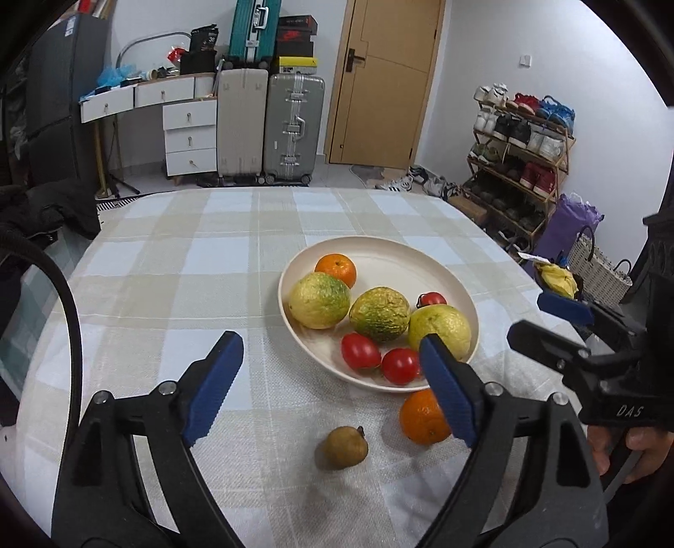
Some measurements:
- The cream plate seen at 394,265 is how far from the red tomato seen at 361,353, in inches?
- 7.0in
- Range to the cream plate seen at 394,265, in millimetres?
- 366mm
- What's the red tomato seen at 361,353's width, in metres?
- 0.033m
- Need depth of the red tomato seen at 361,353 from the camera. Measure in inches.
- 8.6in
